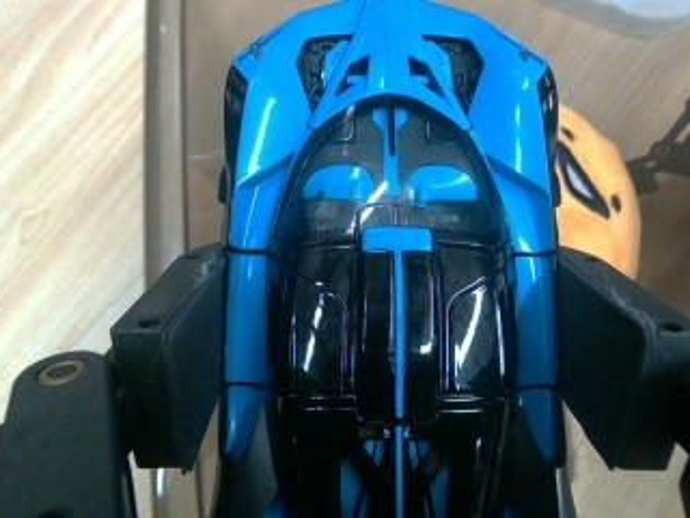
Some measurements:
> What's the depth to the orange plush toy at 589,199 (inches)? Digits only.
6
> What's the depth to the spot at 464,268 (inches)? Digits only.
3
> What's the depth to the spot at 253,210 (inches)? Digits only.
3
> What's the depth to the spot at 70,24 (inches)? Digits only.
11
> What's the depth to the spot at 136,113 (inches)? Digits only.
10
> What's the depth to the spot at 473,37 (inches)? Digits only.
3
